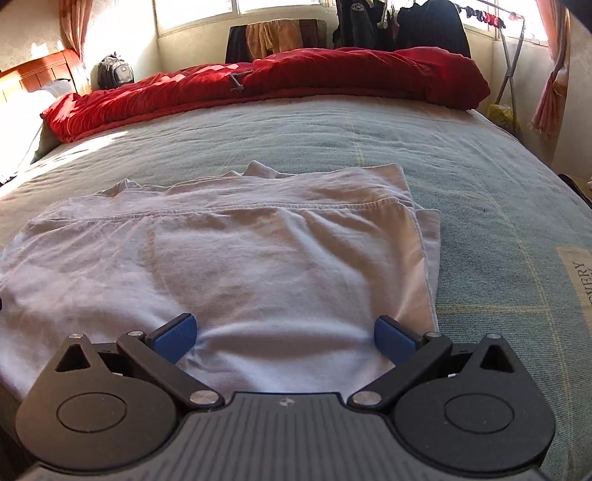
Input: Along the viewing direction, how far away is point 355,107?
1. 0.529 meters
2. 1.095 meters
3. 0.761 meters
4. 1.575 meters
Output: 1. 0.529 meters
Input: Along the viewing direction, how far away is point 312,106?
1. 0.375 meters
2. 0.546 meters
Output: 2. 0.546 meters
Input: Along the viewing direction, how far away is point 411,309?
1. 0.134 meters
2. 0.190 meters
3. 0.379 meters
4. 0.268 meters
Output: 1. 0.134 meters
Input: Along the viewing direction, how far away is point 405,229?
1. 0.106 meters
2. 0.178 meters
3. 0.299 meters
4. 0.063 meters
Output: 2. 0.178 meters
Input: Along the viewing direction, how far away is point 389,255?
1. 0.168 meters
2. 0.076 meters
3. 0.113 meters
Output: 1. 0.168 meters
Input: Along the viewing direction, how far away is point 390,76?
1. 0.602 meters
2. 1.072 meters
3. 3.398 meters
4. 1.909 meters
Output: 1. 0.602 meters
